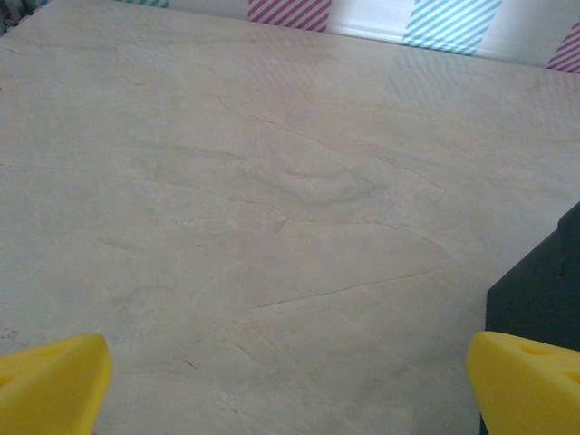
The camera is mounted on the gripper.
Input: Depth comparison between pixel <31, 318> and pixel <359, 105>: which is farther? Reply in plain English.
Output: Between pixel <31, 318> and pixel <359, 105>, the greater distance from the camera belongs to pixel <359, 105>.
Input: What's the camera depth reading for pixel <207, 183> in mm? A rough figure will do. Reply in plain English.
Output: The distance from the camera to pixel <207, 183> is 225 mm.
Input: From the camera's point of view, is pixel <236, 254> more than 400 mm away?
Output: No.
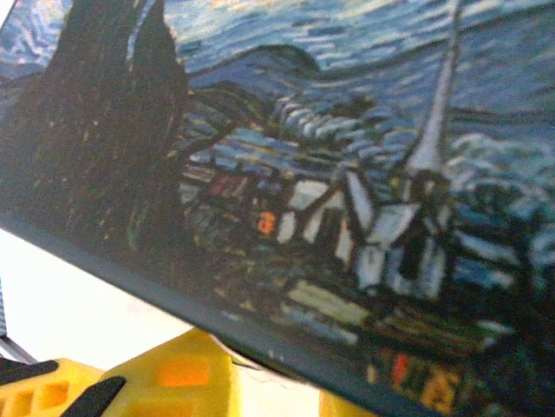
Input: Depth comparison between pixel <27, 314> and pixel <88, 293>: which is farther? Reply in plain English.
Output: Between pixel <27, 314> and pixel <88, 293>, the greater distance from the camera belongs to pixel <27, 314>.
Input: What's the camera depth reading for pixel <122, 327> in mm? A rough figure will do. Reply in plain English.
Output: The distance from the camera to pixel <122, 327> is 337 mm.
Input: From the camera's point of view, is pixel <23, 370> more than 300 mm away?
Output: No.
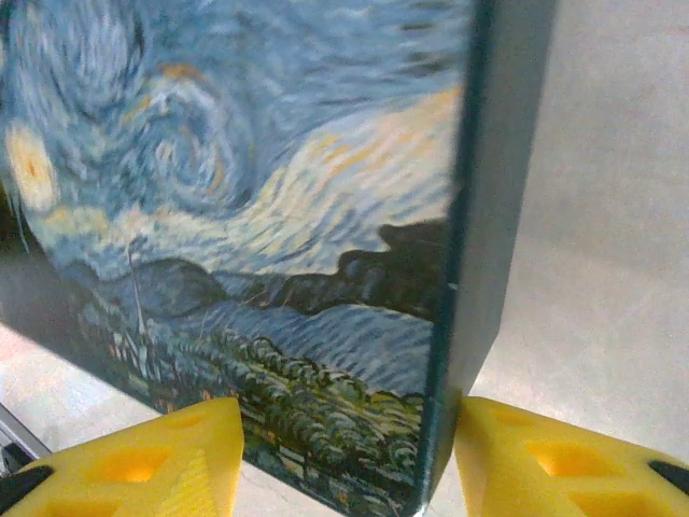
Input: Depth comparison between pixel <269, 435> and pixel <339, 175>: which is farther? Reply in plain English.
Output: Between pixel <269, 435> and pixel <339, 175>, the greater distance from the camera belongs to pixel <269, 435>.
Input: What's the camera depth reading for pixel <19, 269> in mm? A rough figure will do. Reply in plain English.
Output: The distance from the camera to pixel <19, 269> is 128 mm.
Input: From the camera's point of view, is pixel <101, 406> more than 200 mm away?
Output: Yes.
